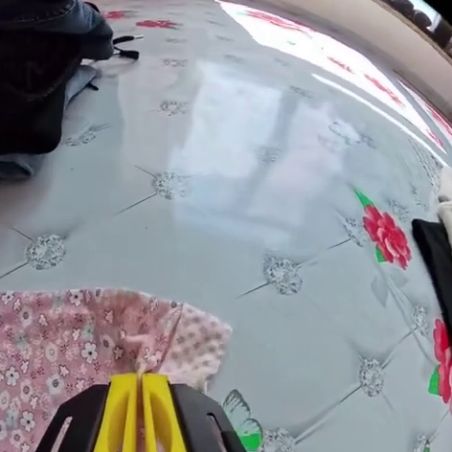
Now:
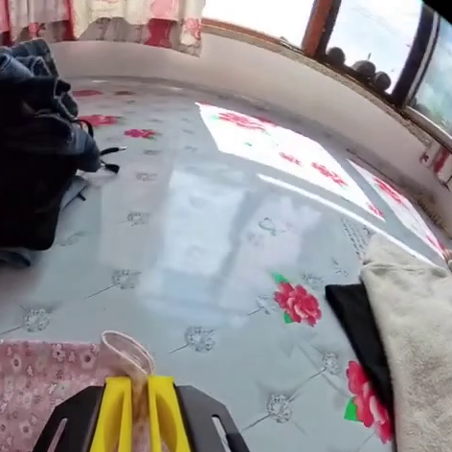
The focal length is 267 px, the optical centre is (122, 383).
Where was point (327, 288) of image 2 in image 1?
[415, 223]
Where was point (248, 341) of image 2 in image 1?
[338, 281]
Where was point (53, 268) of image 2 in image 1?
[63, 176]
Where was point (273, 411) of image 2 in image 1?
[365, 380]
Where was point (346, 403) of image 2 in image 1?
[431, 373]
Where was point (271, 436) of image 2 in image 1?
[359, 413]
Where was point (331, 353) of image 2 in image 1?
[422, 308]
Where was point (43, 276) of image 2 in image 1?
[51, 188]
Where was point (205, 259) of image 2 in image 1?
[269, 164]
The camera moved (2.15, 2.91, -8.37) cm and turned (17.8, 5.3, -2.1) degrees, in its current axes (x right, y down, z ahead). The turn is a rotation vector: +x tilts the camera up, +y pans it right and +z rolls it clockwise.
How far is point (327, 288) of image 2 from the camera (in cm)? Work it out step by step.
Same point in image 1: (415, 223)
Lens distortion: too large to triangulate
Depth ~ 32.3 cm
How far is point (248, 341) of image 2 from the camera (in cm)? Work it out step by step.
Same point in image 1: (338, 281)
Lens distortion: too large to triangulate
Depth ~ 29.3 cm
